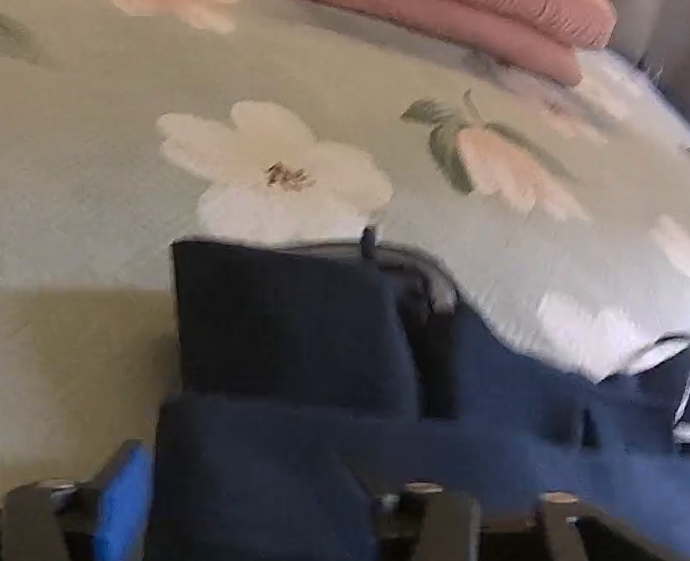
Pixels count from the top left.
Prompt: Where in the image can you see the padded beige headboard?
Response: There isn't a padded beige headboard in this view.

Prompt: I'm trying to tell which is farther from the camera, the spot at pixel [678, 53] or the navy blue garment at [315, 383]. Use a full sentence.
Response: Comparing the navy blue garment at [315, 383] and the spot at pixel [678, 53], the more distant object is the spot at pixel [678, 53].

